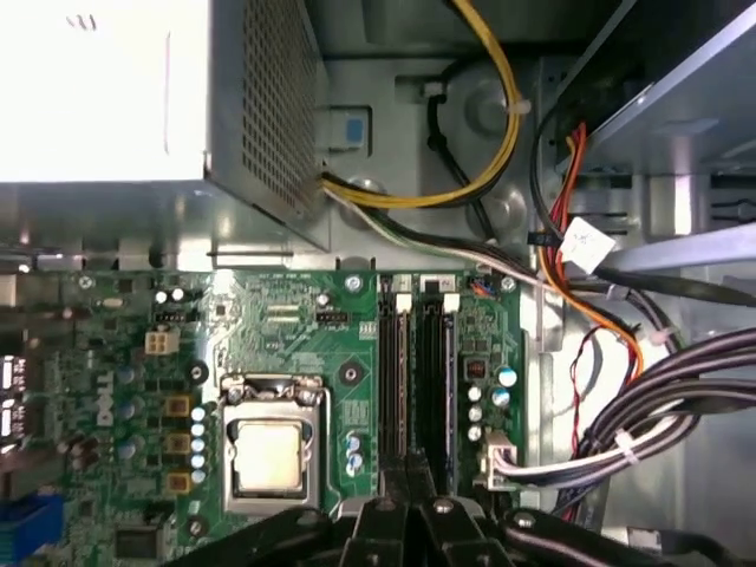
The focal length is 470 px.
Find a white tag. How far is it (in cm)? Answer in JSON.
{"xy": [586, 245], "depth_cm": 14.1}
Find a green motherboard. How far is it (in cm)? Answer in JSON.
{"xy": [221, 398], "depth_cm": 22.1}
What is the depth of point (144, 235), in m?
0.17
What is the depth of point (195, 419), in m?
0.22
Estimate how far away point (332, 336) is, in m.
0.22
